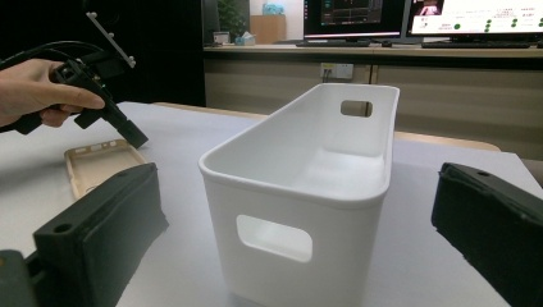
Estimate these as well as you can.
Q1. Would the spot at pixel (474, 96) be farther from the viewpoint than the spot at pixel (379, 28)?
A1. No

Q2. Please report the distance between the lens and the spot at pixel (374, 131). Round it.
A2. 0.4 meters

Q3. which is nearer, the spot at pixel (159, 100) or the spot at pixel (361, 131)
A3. The spot at pixel (361, 131)

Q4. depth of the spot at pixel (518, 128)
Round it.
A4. 1.3 meters

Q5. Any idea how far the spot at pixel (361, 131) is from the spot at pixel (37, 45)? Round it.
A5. 1.5 meters

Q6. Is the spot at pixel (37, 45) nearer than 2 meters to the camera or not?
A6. Yes

